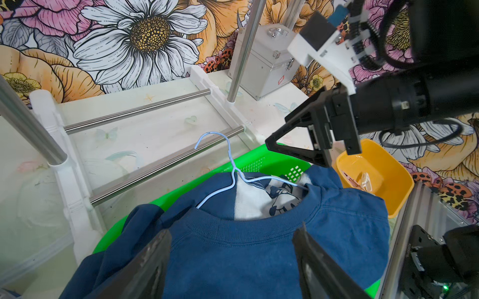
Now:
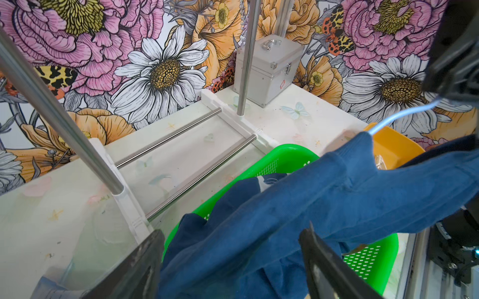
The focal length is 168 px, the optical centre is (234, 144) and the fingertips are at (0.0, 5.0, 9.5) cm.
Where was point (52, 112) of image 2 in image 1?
out of view
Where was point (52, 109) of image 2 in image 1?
out of view
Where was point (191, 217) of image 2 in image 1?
[149, 208]
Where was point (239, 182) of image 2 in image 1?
[215, 175]
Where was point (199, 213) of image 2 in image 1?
[159, 205]
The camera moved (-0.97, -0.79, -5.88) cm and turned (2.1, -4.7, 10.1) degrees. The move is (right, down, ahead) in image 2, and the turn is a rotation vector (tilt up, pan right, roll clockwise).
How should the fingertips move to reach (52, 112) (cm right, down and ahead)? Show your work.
In image 1: out of view, so can't triangulate
Estimated depth: about 19.8 cm
Right of the camera: about -21.5 cm
Down from the camera: about -3.6 cm
From the fingertips = (right, down, depth) - fingertips = (-21.5, -3.6, 19.8) - (0.0, 5.0, 9.5) = (-21.5, -8.6, 10.3) cm
Between the fingers? no
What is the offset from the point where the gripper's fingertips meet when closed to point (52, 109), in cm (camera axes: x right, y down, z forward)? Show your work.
In image 1: out of view, so can't triangulate
Estimated depth: about 19.7 cm
Right of the camera: about -21.4 cm
Down from the camera: about -3.9 cm
From the fingertips = (right, down, depth) - fingertips = (-21.4, -3.9, 19.7) - (0.0, 5.0, 9.5) = (-21.4, -8.9, 10.2) cm
Between the fingers? no
